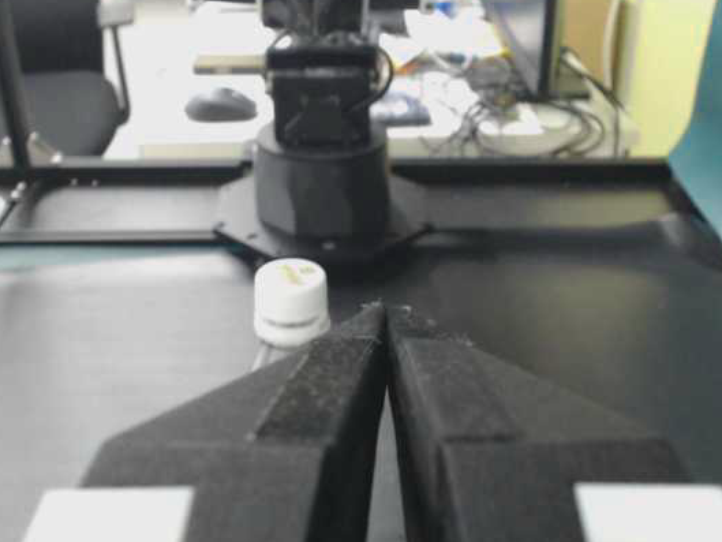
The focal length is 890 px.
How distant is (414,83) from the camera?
1283 millimetres

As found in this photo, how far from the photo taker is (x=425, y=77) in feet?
4.34

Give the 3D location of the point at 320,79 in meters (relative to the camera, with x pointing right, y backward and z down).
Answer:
(-0.032, -0.692, -0.148)

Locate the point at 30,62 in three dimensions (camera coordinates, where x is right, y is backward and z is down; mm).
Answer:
(-844, -2304, -534)

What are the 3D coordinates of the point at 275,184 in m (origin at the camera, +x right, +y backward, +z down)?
(-0.071, -0.737, -0.071)

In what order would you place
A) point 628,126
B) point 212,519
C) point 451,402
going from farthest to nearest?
point 628,126
point 451,402
point 212,519

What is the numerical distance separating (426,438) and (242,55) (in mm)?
1339

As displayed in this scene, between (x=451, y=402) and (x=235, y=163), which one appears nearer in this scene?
(x=451, y=402)

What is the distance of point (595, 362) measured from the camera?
63.7cm

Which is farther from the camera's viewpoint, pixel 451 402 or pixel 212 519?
pixel 451 402

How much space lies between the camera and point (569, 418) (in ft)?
0.30

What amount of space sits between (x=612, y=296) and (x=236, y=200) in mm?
342

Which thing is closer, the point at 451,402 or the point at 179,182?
the point at 451,402

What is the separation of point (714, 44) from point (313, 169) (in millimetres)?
404

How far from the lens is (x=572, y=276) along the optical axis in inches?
29.41

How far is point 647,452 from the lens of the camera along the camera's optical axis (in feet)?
0.27

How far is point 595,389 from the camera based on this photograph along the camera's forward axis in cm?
60.7

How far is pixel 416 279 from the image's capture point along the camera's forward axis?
2.421ft

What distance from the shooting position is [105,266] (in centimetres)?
75.3

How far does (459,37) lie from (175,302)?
96.9cm

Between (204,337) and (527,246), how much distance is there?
0.30 meters

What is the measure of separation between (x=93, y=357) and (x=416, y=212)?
0.31 meters

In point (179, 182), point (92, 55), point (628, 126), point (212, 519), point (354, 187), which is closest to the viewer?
point (212, 519)
